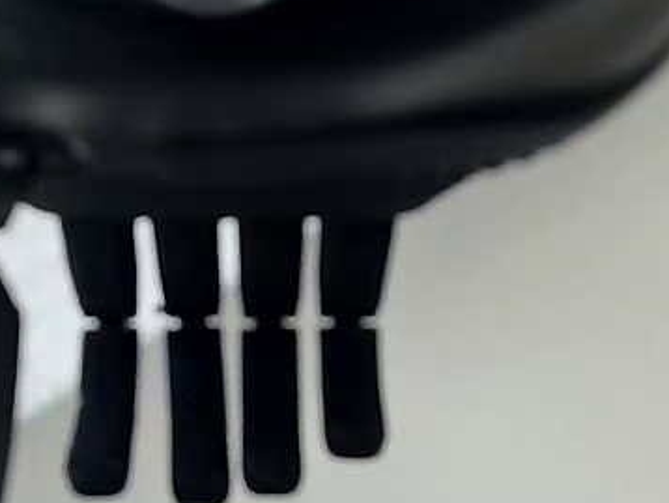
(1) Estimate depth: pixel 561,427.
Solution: 19.1 inches.
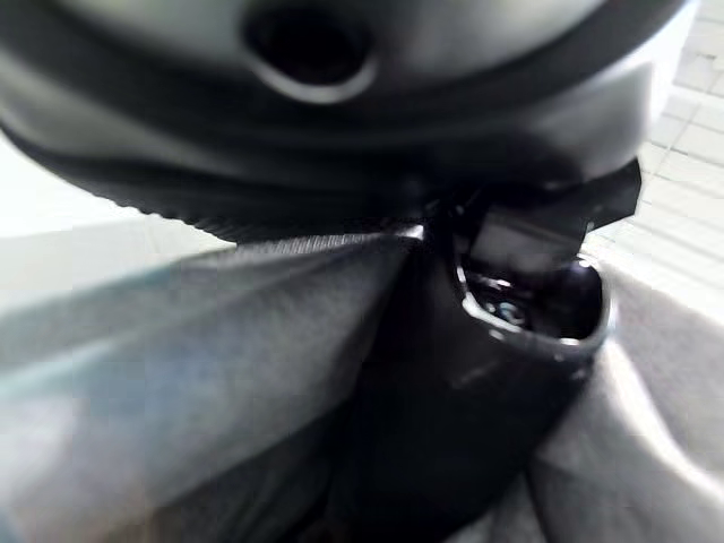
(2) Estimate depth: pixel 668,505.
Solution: 2.0 inches.
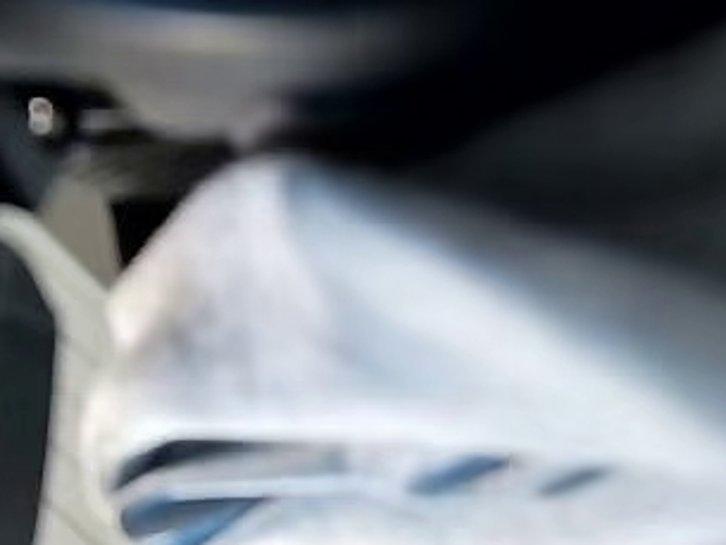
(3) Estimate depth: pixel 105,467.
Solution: 3.5 inches.
